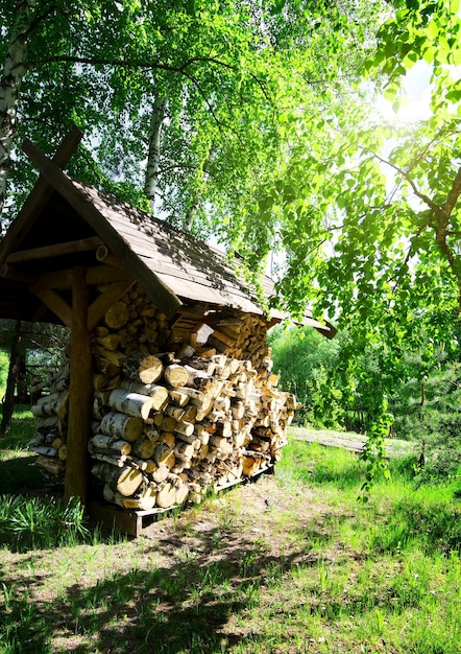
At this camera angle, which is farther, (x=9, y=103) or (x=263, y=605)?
(x=9, y=103)

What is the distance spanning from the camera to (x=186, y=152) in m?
11.4

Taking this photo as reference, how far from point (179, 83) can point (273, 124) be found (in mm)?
2370

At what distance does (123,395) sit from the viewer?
15.2 feet

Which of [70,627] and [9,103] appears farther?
[9,103]

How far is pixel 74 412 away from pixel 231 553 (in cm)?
232

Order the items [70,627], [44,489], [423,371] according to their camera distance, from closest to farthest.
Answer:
[70,627] → [423,371] → [44,489]

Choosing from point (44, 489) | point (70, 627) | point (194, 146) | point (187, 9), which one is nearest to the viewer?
point (70, 627)

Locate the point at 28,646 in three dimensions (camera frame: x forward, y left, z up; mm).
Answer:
(2672, 1325, -2092)

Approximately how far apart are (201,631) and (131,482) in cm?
176

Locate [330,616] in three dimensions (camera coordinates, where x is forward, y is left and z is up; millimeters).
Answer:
(3170, -776, -2254)

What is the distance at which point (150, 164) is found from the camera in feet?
30.7

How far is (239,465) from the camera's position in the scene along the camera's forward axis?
641cm

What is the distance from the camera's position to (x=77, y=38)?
298 inches

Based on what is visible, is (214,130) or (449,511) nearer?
(449,511)

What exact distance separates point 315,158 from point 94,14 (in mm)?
5890

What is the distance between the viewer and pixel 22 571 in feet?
11.5

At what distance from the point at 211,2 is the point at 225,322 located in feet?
17.7

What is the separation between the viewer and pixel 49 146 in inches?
324

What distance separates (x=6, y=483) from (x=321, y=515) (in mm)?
4256

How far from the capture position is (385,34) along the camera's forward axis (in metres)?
2.03

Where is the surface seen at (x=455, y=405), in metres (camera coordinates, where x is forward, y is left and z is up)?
(5.50, -3.04, -1.06)

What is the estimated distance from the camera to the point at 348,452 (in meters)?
9.15
